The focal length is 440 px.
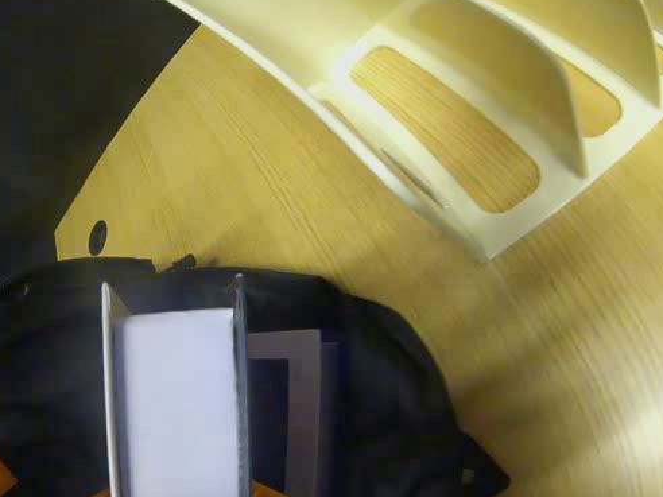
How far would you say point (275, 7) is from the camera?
272mm

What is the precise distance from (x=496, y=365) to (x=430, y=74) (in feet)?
0.730

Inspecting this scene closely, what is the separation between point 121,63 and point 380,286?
45.7 cm

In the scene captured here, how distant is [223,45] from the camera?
0.460m

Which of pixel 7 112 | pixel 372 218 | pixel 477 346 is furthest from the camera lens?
pixel 7 112

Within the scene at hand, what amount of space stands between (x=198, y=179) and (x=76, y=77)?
0.791 feet

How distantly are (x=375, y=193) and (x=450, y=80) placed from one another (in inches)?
4.49

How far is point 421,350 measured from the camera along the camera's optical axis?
0.848 feet

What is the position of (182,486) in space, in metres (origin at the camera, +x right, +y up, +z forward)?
(-0.031, -0.064, 0.084)

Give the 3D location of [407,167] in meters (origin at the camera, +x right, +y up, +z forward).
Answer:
(0.054, 0.061, 0.287)

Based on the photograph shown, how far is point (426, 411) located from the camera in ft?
0.765

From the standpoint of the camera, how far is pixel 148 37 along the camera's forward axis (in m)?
0.465

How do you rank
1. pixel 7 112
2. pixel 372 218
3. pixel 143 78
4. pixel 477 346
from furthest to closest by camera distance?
pixel 143 78 > pixel 7 112 > pixel 372 218 > pixel 477 346

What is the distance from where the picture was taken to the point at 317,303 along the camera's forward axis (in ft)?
0.959

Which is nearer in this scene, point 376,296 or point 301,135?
point 376,296

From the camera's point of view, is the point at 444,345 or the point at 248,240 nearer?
the point at 444,345

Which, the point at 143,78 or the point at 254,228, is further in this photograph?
the point at 143,78

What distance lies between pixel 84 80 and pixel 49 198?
10.00 inches

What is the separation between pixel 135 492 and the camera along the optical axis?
80 mm

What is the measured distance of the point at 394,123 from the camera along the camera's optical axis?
1.006 ft

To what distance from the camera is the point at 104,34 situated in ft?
1.372

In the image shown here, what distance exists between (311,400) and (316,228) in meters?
0.149

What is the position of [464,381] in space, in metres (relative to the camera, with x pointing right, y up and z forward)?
(0.087, -0.085, 0.246)
